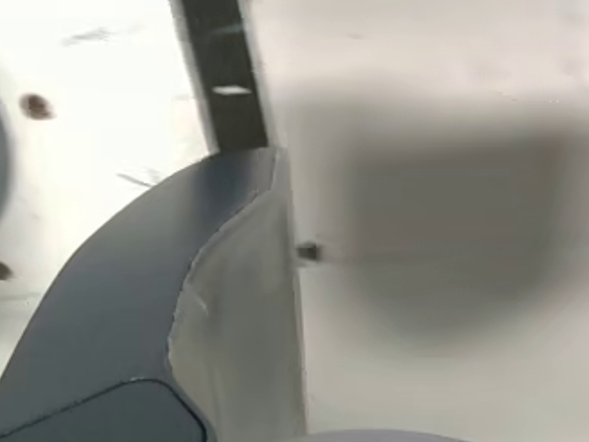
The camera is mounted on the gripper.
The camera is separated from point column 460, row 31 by 0.207 meters.
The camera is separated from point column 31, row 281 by 0.259 meters.
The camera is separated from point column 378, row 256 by 0.250 meters.
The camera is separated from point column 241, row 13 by 0.205 meters.
